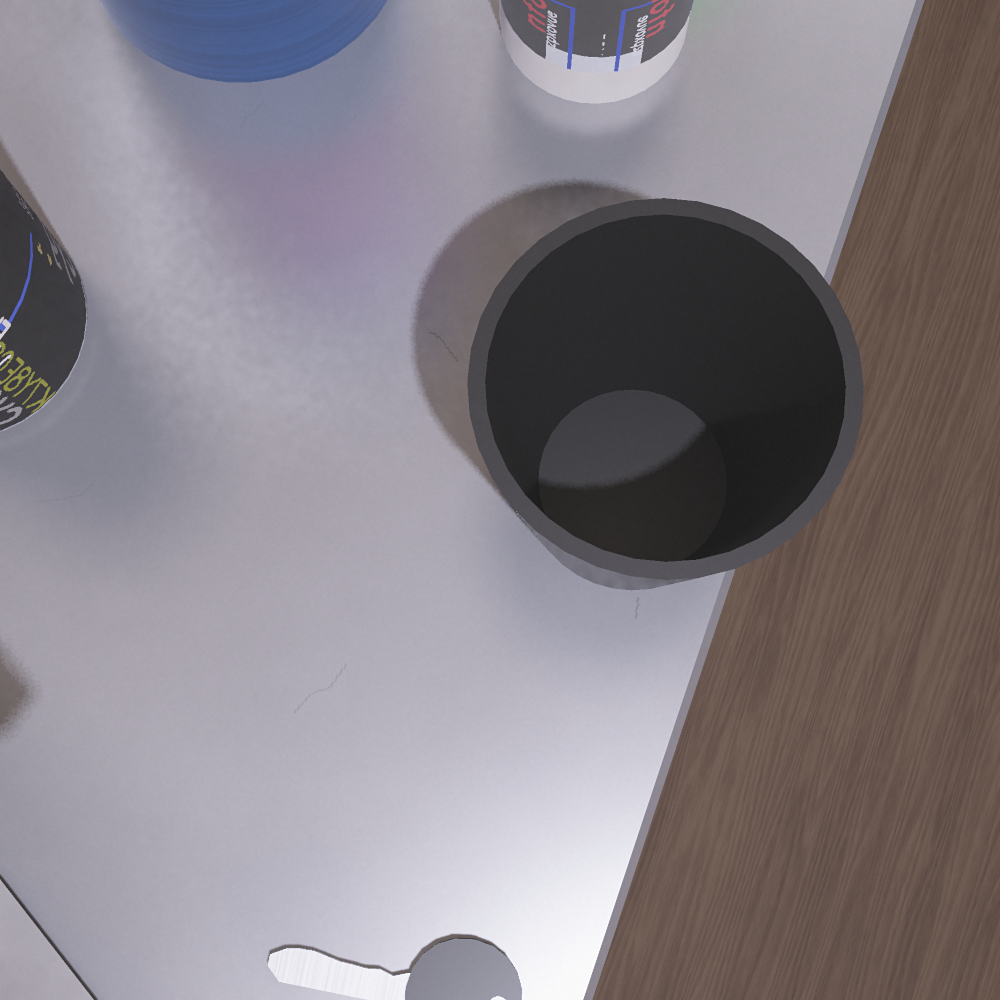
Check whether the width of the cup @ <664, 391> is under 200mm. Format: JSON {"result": true}
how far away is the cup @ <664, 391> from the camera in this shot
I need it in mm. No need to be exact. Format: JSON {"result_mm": 336}
